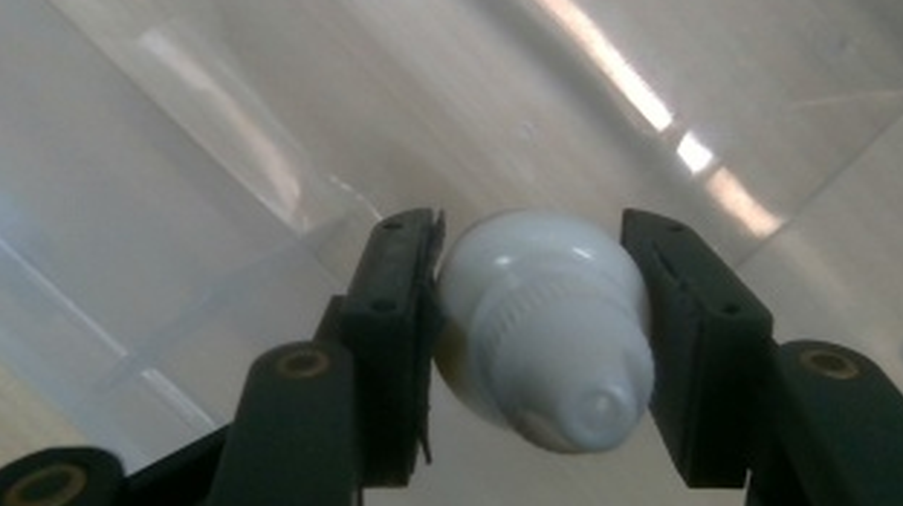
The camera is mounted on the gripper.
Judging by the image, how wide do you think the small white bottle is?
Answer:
The small white bottle: about 1.1 in.
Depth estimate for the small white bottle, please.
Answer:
2.8 in, roughly.
